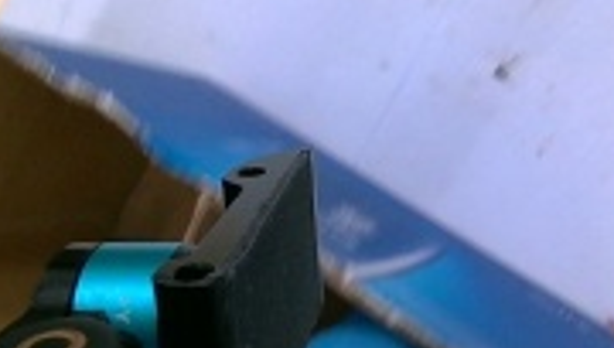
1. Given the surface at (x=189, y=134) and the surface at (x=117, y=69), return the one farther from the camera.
The surface at (x=117, y=69).
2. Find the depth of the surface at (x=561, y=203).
~34.1 cm.
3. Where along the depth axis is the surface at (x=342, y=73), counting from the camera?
~37.2 cm.
